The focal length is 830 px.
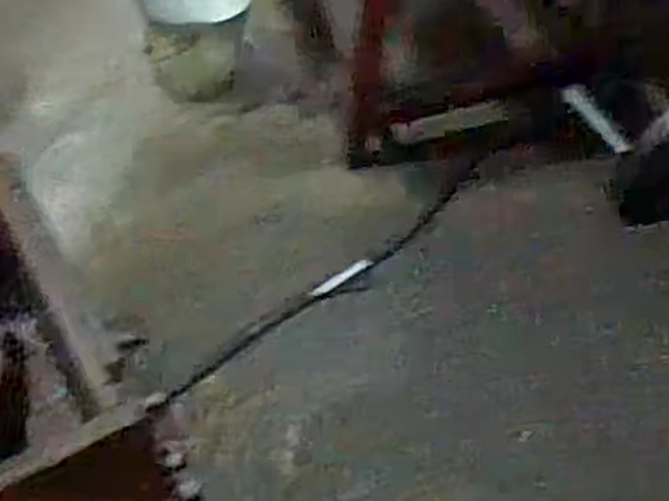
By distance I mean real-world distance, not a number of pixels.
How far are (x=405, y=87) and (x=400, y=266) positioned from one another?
15.97 inches

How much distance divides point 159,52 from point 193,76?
8.7 cm

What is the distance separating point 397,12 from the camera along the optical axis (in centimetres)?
165.0

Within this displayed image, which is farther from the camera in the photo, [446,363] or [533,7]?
[533,7]

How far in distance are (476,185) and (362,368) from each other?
1.683ft

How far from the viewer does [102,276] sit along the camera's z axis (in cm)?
156.6

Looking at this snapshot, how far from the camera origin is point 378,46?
5.520ft

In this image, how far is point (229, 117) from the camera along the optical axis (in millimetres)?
1766

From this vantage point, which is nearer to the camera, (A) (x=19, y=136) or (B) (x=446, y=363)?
(B) (x=446, y=363)

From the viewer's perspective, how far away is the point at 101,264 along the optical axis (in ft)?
5.143

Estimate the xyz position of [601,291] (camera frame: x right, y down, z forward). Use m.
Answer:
(0.465, 0.070, 1.493)

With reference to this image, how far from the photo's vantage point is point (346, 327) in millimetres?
1515

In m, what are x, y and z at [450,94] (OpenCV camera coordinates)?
(0.240, -0.324, 1.724)

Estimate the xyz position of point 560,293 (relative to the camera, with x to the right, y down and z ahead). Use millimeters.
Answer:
(402, 76, 1521)

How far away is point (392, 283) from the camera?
60.66 inches

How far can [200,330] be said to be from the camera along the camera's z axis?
1.619m

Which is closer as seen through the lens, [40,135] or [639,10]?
[639,10]

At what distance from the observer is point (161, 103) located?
196.9 centimetres

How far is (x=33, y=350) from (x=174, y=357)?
845 mm

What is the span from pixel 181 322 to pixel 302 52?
61.8cm

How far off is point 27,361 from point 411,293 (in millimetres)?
964
